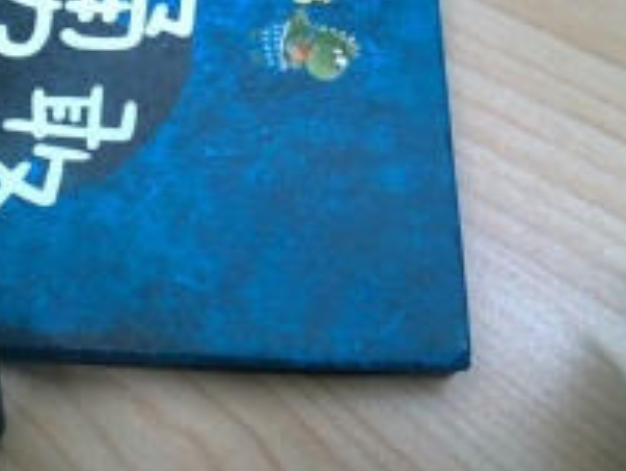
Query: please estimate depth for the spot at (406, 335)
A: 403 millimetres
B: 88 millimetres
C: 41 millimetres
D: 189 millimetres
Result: B: 88 millimetres
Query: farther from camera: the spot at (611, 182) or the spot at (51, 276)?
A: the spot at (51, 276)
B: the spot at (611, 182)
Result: B: the spot at (611, 182)
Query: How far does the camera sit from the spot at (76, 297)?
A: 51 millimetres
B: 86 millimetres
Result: B: 86 millimetres
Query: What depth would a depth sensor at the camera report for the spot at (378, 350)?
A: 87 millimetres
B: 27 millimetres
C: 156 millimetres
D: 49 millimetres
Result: A: 87 millimetres
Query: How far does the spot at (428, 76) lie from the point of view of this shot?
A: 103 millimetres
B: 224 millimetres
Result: A: 103 millimetres
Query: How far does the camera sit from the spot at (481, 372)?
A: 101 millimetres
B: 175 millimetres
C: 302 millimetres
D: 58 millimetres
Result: A: 101 millimetres
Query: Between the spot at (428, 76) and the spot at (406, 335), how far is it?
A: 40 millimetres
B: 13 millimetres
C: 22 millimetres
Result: A: 40 millimetres
